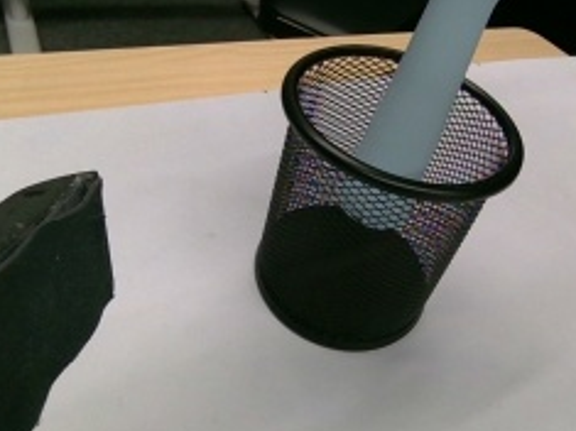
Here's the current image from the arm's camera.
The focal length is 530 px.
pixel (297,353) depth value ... 23 cm
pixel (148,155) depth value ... 30 cm
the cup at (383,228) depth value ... 18 cm
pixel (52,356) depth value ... 8 cm
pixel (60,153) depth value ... 28 cm
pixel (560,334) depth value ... 26 cm
